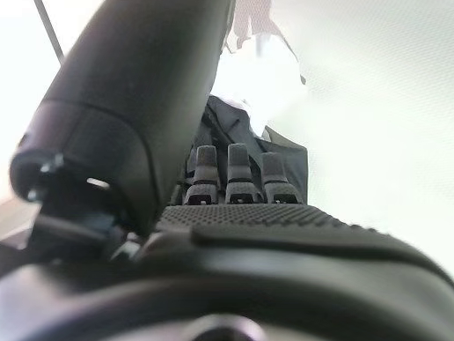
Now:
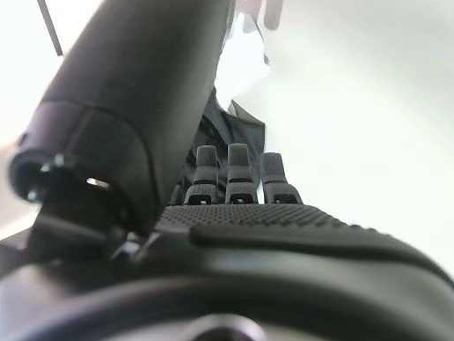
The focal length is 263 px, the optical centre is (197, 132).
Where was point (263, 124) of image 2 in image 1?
[303, 148]
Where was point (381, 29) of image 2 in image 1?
[431, 39]
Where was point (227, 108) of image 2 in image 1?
[261, 134]
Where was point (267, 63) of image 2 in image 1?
[304, 83]
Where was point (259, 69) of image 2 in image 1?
[296, 90]
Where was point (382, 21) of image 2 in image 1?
[430, 30]
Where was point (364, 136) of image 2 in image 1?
[427, 155]
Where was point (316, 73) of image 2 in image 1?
[362, 90]
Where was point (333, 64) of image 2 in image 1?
[381, 80]
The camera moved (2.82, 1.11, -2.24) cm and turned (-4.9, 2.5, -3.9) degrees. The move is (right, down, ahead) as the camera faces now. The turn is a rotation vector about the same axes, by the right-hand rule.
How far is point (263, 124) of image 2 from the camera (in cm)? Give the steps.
In image 1: (303, 148)
Lens distortion: small
Corrected for the turn = (303, 148) rotated by (4.9, -2.5, 3.9) degrees = (289, 132)
Shift in x = 289 - 263 = 26 px
Pixels from centre = 289 - 197 = 92 px
Depth = (focal length * move right - pixels from centre * move ahead) / shift = (263 * 2.82 - 92 * (-2.24)) / 26 = (741.66 - (-206.08)) / 26 = 947.74 / 26 = 36.5 cm
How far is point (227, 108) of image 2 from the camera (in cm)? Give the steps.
In image 1: (261, 134)
Lens distortion: small
Corrected for the turn = (261, 134) rotated by (4.9, -2.5, 3.9) degrees = (250, 116)
Shift in x = 250 - 227 = 23 px
Pixels from centre = 250 - 197 = 53 px
Depth = (focal length * move right - pixels from centre * move ahead) / shift = (263 * 2.82 - 53 * (-2.24)) / 23 = (741.66 - (-118.72)) / 23 = 860.38 / 23 = 37.4 cm
